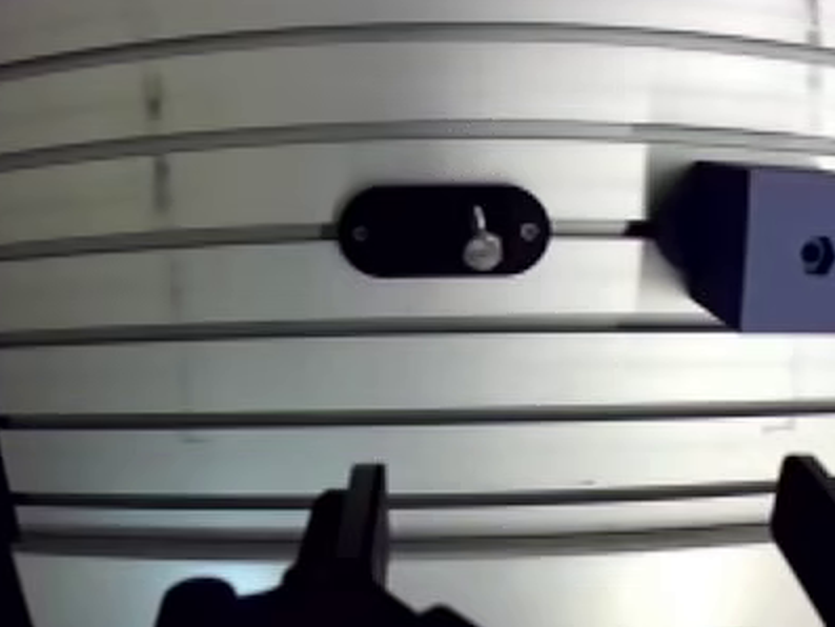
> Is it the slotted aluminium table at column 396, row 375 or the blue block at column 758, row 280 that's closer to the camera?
the blue block
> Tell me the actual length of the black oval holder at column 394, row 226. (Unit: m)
0.107 metres
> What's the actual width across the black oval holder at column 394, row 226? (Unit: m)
0.046 metres
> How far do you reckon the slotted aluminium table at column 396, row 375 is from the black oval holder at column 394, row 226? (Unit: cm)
8.1 centimetres
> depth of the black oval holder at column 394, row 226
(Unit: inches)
15.3 inches
